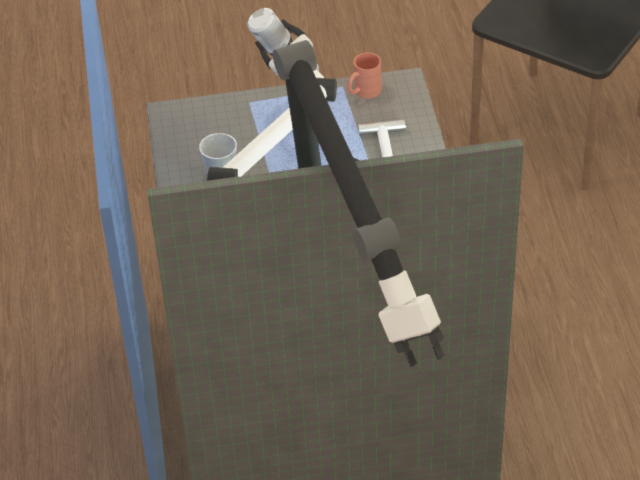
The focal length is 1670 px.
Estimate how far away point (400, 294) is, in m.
2.958
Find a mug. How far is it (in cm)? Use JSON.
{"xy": [366, 76], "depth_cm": 401.6}
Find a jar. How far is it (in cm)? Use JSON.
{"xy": [268, 30], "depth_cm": 386.8}
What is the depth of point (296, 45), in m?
3.156
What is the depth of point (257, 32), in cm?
386.9
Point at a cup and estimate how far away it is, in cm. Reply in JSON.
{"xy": [217, 150], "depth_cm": 389.5}
